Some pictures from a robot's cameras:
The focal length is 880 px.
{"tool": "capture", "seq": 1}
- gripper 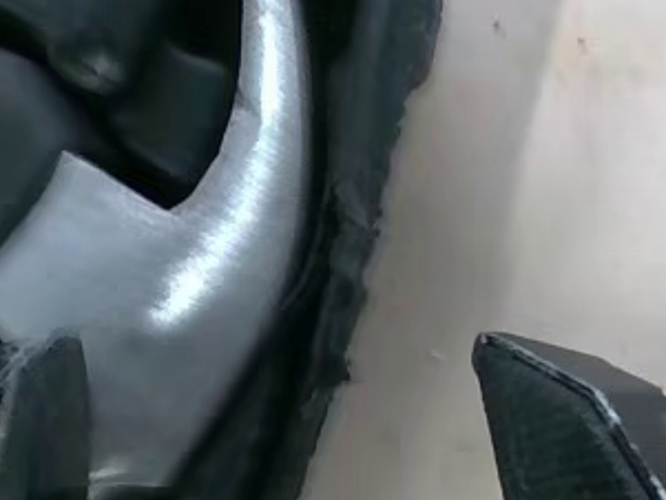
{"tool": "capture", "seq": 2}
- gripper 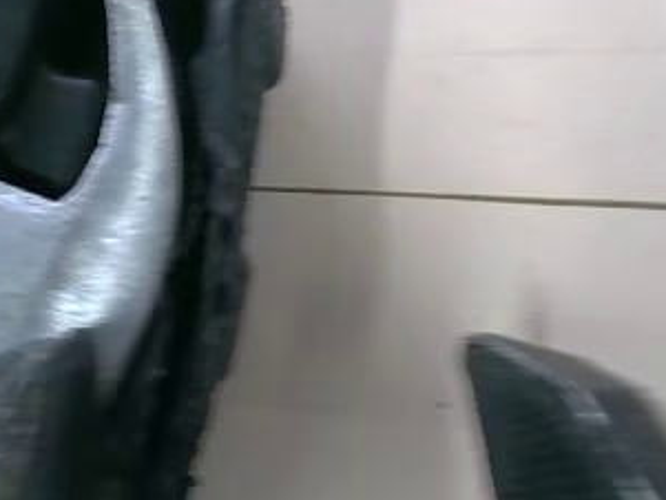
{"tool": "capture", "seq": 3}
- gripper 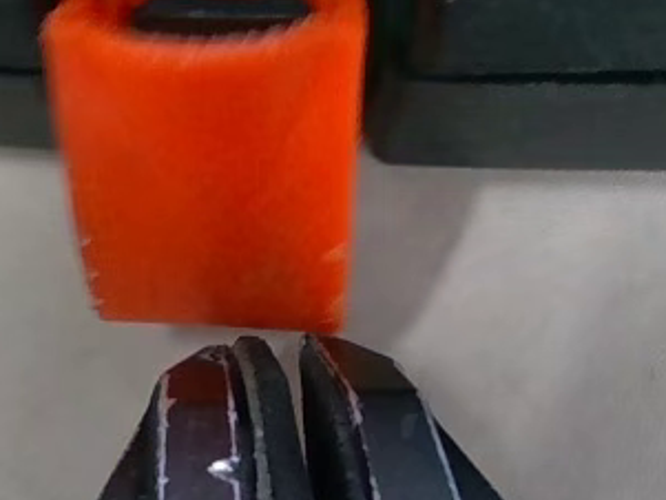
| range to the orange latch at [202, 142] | 7.4 cm |
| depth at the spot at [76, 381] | 10.0 cm |
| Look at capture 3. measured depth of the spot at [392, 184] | 11.1 cm |
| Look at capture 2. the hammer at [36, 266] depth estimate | 10.0 cm |
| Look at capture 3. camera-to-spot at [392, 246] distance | 10.8 cm |
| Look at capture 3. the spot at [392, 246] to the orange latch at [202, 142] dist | 4.0 cm |
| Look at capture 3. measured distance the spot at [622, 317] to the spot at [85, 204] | 6.2 cm |
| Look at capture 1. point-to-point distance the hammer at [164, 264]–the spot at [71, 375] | 1.6 cm |
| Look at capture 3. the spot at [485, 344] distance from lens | 10.4 cm |
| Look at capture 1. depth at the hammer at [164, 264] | 9.8 cm |
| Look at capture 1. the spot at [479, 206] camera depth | 11.4 cm |
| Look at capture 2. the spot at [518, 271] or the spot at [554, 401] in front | The spot at [554, 401] |
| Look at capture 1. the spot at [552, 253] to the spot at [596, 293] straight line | 0.7 cm |
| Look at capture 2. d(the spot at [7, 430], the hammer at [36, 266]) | 3.6 cm |
